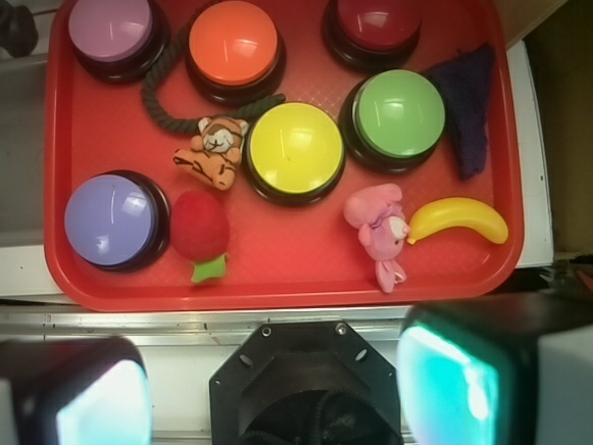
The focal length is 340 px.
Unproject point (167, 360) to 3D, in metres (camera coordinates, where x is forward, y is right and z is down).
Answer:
(0.292, -0.117, 0.126)

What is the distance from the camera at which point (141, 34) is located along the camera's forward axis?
0.27m

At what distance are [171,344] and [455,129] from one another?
0.32 m

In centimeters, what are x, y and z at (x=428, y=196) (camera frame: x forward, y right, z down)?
(30.5, 11.7, -2.3)

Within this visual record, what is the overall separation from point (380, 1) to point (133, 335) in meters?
0.36

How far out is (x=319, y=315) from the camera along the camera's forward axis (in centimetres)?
28.9

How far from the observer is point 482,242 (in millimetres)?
308

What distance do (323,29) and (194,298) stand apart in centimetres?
26.8

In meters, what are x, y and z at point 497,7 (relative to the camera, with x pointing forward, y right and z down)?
(0.304, 0.188, -0.200)

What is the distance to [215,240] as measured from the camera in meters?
0.27

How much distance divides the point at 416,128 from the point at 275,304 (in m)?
0.19

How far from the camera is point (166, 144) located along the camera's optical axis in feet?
0.99

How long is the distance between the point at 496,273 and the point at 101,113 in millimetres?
386

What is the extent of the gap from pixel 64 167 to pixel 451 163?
1.159ft

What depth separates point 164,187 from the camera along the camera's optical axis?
29.9cm

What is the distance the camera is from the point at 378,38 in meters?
0.28

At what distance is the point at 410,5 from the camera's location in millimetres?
286

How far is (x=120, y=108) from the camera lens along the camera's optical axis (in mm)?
303
